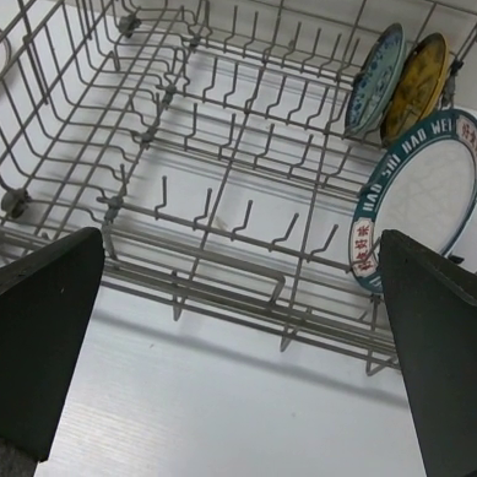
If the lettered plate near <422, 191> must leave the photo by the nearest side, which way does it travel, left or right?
right

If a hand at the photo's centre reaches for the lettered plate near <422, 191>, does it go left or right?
right

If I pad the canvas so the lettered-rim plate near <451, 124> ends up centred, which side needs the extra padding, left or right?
right

